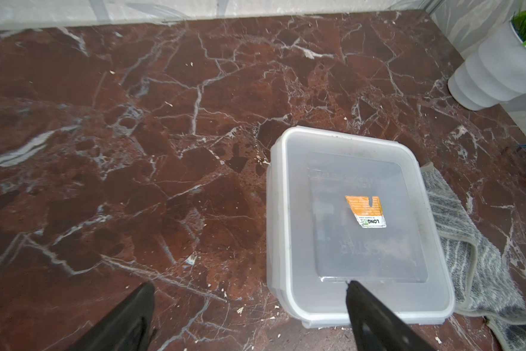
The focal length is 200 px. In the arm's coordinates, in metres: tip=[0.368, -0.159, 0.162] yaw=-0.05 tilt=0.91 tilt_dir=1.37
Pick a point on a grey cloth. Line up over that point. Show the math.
Grey cloth: pixel (488, 296)
Spot straight below the gripper: (225, 282)
Error right in the image ≈ 0.355 m
Error up in the image ≈ -0.017 m
Image right, in the arm's axes = (cos(yaw), sin(yaw)) = (cos(-0.05), sin(-0.05)) = (0.999, -0.050)
Image up, in the arm's axes = (-sin(yaw), cos(yaw)) = (0.050, 0.999)
Move = error right × image right + error up × image up = 0.355 × (0.999, -0.050) + (-0.017) × (0.050, 0.999) = (0.354, -0.035) m
Target = tip + move = (0.368, -0.159) + (0.354, -0.035) = (0.722, -0.194) m
Length of the move = √(0.354² + (-0.035)²) = 0.356 m
Already lined up (within 0.02 m)? 0.356 ≥ 0.02, so no
